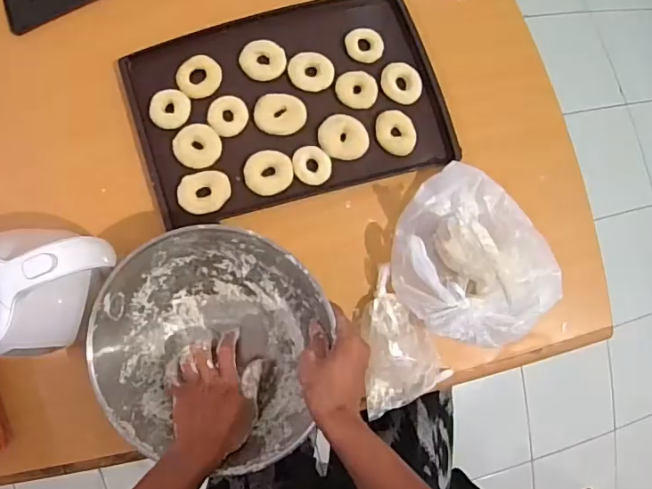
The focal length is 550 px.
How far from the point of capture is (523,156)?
0.67 meters

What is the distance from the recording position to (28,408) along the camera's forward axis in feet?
2.06

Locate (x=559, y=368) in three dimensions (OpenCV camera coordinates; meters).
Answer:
(0.665, 0.298, 1.400)

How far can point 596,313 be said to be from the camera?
0.68 meters

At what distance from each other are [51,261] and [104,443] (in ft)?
1.09

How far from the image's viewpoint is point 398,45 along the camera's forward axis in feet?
2.20

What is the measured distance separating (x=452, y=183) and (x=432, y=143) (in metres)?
0.05

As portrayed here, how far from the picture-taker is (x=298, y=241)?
2.148 ft

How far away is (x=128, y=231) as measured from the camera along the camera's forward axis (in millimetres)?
644

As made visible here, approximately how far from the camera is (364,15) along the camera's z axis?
67.7cm

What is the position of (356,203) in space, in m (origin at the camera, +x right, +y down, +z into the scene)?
(0.038, -0.049, 0.665)

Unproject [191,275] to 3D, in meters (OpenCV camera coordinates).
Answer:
(-0.157, 0.035, 0.628)

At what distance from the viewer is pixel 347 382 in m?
0.51

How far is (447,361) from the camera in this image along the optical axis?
656 millimetres
